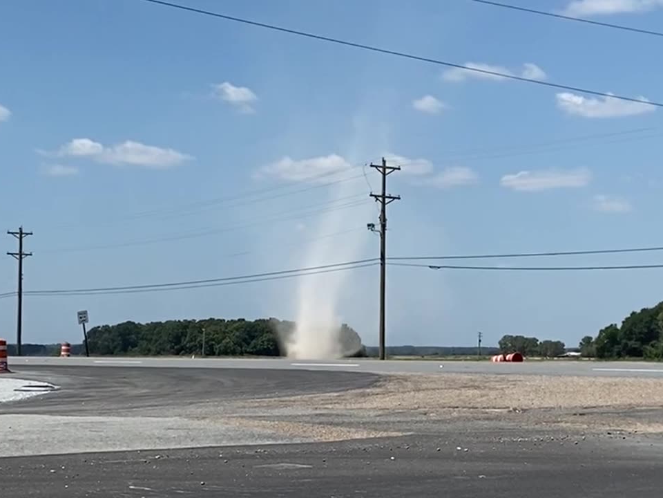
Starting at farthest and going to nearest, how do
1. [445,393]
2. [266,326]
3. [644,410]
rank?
[266,326] → [445,393] → [644,410]

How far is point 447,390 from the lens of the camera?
23.3 meters

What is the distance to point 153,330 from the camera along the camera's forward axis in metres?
78.7

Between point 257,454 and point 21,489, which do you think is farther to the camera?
point 257,454

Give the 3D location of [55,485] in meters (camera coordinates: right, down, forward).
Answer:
(-2.42, 2.08, 10.14)

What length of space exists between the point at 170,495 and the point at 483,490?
2745mm

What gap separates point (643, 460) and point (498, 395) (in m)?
9.35

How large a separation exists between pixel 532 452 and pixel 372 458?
202 centimetres

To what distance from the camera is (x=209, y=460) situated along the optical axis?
12.0 meters

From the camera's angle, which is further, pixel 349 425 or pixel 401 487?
pixel 349 425

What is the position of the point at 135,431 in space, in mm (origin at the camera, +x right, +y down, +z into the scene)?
(-2452, 2281, 14412)

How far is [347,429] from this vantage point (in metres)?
15.4

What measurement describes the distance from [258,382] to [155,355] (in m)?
38.1

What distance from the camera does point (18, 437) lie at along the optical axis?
13.5 m

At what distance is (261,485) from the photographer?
406 inches

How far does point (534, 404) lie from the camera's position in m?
19.9

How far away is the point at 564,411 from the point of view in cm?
1851

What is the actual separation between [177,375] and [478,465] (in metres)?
18.2

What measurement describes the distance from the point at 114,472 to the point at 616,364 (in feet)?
82.3

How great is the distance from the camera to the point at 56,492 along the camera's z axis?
32.1ft

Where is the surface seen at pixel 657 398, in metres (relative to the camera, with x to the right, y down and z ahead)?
(5.95, 2.73, 21.00)

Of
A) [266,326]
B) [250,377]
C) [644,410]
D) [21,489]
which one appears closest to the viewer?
[21,489]
